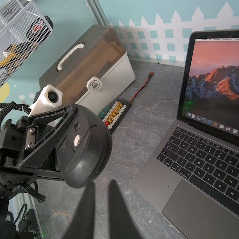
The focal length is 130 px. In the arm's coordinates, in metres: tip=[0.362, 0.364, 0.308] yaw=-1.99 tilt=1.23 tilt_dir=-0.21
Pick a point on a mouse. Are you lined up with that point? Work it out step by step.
Mouse: at (85, 148)
Spot straight below the gripper: (168, 224)
Error right in the picture ≈ -0.009 m
Error up in the picture ≈ 0.027 m
Picture right, in the arm's axes = (cos(yaw), sin(yaw)) = (cos(-1.99), sin(-1.99)) = (-0.407, -0.913)
Picture up, in the arm's axes = (-sin(yaw), cos(yaw)) = (0.913, -0.407)
Move = error right · picture right + error up · picture up = -0.009 · (-0.407, -0.913) + 0.027 · (0.913, -0.407) = (0.028, -0.003) m
Target = tip + move = (0.362, 0.364) + (0.028, -0.003) = (0.390, 0.361) m
Length of the move = √(0.028² + (-0.003)²) = 0.028 m
Lined up (within 0.02 m)? 0.028 ≥ 0.02, so no
